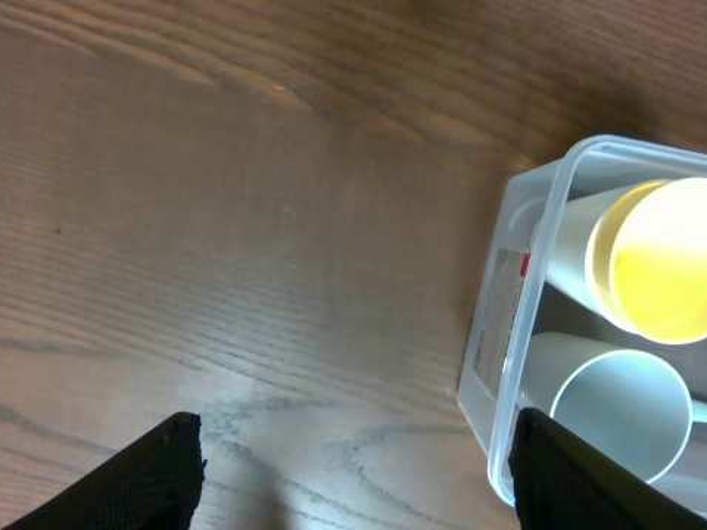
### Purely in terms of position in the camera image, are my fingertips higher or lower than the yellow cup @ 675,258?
lower

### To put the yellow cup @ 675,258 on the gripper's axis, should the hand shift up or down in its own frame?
down

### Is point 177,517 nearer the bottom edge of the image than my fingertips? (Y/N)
Y

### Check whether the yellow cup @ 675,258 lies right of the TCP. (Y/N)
Y

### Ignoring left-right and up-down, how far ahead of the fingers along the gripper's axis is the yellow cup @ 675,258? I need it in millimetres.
141 mm

